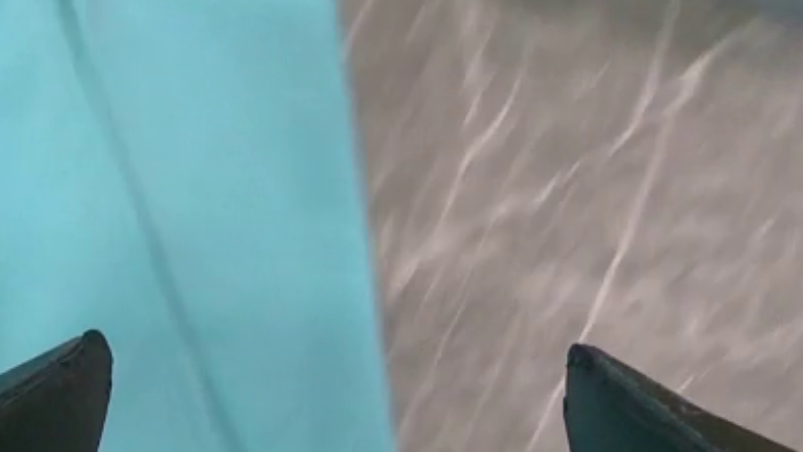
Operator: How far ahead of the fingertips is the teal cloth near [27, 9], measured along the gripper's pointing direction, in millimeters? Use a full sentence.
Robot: Counting only the direction the gripper points, the teal cloth near [27, 9] is ahead of the jaw tips by 178 mm.
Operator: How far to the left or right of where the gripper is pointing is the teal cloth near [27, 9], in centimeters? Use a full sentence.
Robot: The horizontal offset in the image from the tool tip to the teal cloth near [27, 9] is 12.3 cm left.
